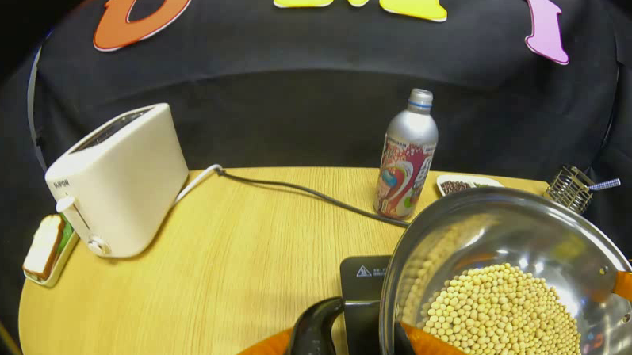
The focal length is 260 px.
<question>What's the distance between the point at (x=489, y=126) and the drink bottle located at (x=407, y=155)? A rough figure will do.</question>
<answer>~370 millimeters</answer>
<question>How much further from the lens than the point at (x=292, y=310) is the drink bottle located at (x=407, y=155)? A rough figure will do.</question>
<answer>~54 millimeters</answer>
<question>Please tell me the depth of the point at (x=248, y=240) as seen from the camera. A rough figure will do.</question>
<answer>~297 millimeters</answer>
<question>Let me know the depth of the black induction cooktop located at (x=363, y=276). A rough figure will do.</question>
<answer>~180 millimeters</answer>
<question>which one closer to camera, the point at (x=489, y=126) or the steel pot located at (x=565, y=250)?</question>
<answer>the steel pot located at (x=565, y=250)</answer>
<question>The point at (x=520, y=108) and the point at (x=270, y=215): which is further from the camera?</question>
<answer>the point at (x=520, y=108)</answer>
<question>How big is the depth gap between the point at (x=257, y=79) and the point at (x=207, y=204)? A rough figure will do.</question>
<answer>~108 millimeters</answer>
